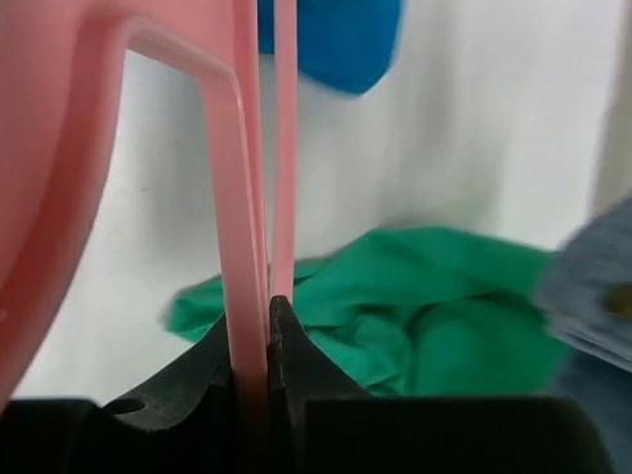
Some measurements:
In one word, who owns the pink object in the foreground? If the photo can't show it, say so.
Unknown

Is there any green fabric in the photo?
Yes, there is.

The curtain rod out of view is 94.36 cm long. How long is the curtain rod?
94.36 cm

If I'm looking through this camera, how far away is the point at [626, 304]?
0.189 m

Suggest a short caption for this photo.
Pink object above colourful fabrics

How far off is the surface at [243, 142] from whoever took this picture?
0.087 m

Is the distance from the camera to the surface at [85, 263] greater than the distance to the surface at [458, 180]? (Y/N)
N

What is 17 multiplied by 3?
It's 51.

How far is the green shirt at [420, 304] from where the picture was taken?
0.492 m

